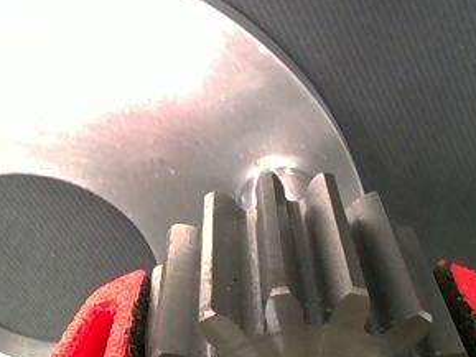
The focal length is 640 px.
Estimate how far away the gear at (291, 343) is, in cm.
7.6
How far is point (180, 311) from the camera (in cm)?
7.9
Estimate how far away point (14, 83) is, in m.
0.110
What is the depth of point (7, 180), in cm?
12.7
